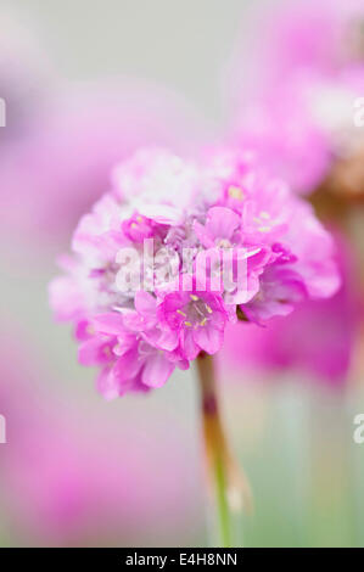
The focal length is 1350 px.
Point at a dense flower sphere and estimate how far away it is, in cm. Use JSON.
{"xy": [185, 263], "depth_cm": 11.9}
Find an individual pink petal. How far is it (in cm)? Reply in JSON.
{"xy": [157, 370], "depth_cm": 12.1}
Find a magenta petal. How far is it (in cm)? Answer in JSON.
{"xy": [127, 366], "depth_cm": 12.2}
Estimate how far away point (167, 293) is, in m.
0.12
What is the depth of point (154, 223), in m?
0.12
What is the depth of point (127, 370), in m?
0.12
